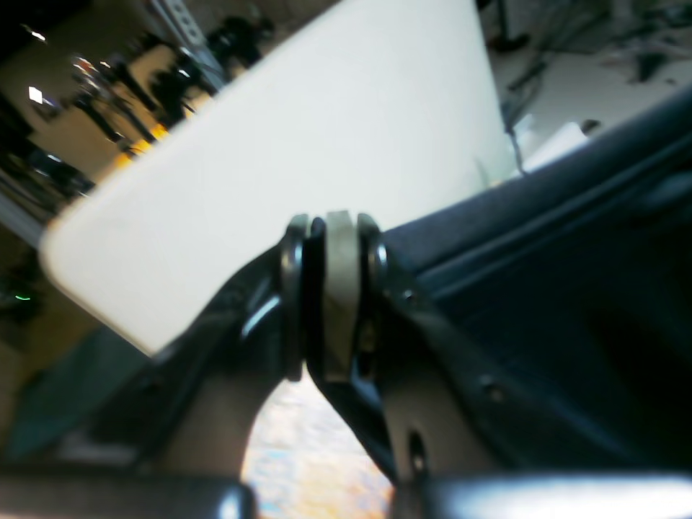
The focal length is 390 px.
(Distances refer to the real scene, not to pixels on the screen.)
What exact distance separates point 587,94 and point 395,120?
25.26 inches

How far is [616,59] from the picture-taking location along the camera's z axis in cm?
103.9

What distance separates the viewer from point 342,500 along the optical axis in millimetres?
557

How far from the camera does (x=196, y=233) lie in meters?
0.536

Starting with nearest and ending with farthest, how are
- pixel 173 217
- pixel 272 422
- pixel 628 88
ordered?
pixel 173 217, pixel 272 422, pixel 628 88

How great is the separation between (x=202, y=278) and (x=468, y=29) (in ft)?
1.954

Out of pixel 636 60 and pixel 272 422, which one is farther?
pixel 636 60

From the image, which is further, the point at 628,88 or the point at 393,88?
the point at 628,88

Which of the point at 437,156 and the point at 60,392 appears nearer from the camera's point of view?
the point at 437,156

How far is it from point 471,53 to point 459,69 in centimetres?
3.5

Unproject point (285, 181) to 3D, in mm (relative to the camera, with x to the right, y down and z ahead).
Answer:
(-90, -116, 579)

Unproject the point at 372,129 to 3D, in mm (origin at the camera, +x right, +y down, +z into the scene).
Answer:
(41, -207, 627)

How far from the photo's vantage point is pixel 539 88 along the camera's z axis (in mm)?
1095

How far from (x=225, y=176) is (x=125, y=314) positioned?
0.233 meters

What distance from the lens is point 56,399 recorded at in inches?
44.97

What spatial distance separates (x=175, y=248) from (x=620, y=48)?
4.056ft

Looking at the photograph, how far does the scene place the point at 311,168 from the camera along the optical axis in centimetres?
59.5

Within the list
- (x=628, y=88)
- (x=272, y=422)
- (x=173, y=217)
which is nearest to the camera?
(x=173, y=217)

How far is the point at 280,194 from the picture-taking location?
58.1 centimetres

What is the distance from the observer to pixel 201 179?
517 mm

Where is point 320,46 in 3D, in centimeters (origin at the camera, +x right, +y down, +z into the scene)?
(-3.6, -29.8, 54.8)

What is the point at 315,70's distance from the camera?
1.819ft

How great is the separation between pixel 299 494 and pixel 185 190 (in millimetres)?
478
